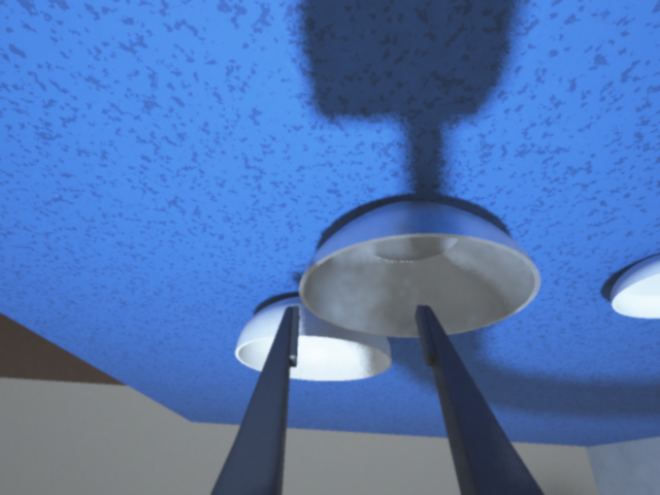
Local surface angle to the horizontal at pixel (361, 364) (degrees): 80
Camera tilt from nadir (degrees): 58
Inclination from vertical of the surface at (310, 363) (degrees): 15
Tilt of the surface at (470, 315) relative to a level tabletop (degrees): 68
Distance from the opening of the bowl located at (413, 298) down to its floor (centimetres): 3.4
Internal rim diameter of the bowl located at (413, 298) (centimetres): 9.9
